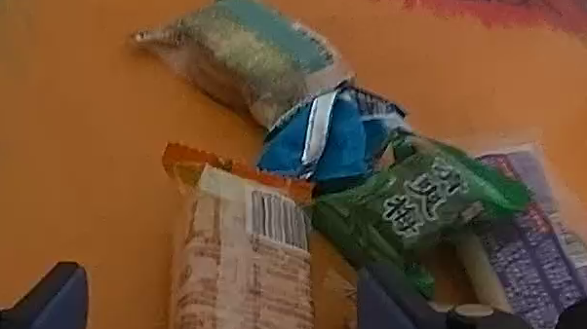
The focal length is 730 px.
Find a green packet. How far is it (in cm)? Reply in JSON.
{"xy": [435, 191], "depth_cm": 20.3}
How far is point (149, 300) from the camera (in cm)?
19.5
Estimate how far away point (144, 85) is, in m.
0.269
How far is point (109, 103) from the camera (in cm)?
25.6
